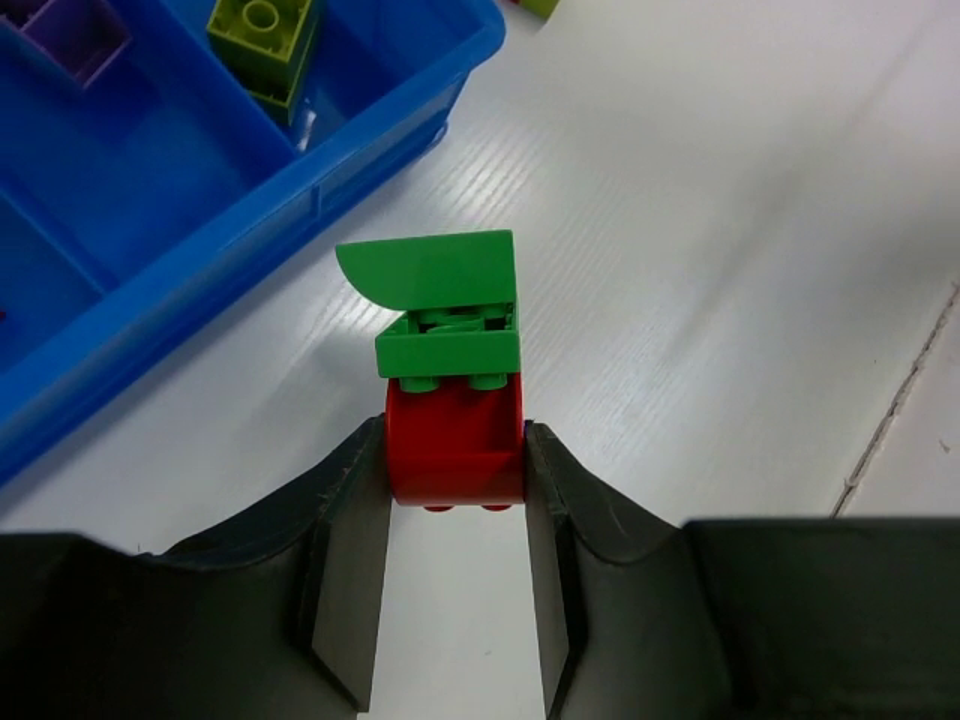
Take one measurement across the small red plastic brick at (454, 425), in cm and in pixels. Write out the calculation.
Real span ≈ 3.1 cm
Edges: (454, 377), (454, 504)
Span in pixels = 504 - 377 = 127 px
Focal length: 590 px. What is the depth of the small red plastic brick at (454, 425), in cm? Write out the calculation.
Distance = focal length * real span / span in pixels = 590 * 3.1 / 127 = 14.4 cm
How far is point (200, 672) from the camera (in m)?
0.054
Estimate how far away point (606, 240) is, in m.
0.318
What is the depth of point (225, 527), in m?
0.083
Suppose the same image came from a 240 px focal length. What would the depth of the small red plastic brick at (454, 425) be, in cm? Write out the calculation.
Distance = focal length * real span / span in pixels = 240 * 3.1 / 127 = 5.9 cm
